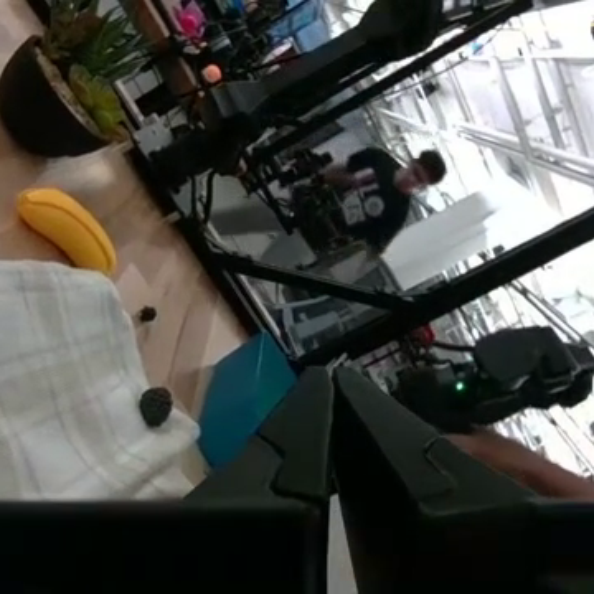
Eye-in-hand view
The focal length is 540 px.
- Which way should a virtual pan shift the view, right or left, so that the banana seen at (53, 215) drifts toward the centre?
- Left
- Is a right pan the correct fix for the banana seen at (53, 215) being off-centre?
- No
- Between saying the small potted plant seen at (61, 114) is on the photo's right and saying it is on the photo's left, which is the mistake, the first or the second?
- The first
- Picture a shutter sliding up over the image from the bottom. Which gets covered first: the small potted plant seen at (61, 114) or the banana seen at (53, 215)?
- The banana
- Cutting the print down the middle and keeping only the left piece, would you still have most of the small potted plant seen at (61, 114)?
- Yes
